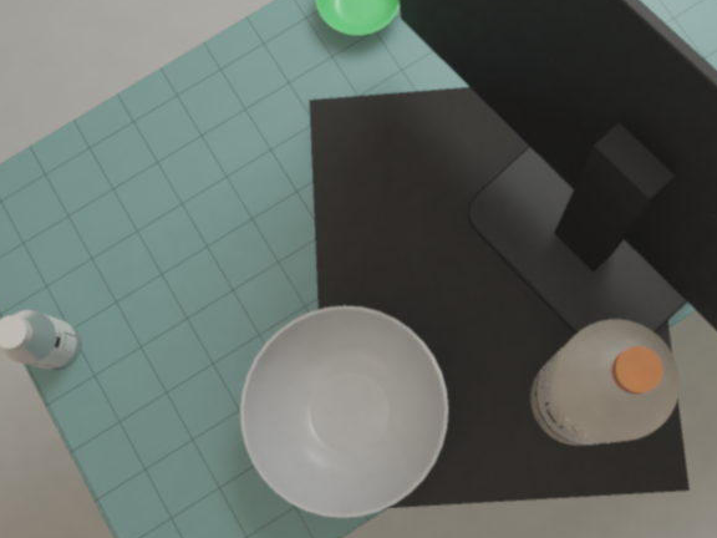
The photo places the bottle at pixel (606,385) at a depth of 63.8 centimeters.
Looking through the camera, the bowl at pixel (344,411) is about 92.7 centimeters away.
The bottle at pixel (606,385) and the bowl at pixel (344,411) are 34.7 centimeters apart.
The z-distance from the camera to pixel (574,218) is 84.3 centimeters.
